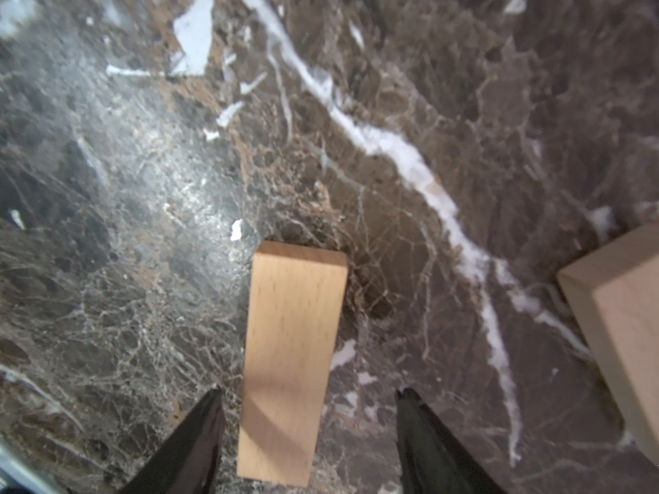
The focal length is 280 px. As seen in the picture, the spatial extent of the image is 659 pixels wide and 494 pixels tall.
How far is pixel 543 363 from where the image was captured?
0.111 meters

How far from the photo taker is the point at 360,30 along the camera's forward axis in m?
0.079

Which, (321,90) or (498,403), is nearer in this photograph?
(321,90)

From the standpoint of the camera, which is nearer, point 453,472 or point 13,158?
point 453,472

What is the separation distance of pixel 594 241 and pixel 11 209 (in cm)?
20.2

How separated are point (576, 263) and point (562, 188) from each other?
0.080 ft

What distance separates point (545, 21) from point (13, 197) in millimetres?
176

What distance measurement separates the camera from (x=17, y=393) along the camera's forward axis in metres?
0.113

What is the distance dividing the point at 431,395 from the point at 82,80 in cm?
16.1

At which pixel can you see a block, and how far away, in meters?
(293, 343), 0.090 meters

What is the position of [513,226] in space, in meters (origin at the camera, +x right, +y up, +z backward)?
(0.060, 0.006, -0.096)

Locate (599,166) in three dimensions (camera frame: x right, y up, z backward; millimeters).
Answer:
(82, 23, -91)

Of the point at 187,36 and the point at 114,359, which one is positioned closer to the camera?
the point at 187,36

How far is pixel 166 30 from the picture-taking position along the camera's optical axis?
0.254 feet

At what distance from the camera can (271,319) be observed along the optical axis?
87mm

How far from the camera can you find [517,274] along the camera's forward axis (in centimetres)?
10.1

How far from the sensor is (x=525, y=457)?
125 mm

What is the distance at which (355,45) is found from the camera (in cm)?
8.0
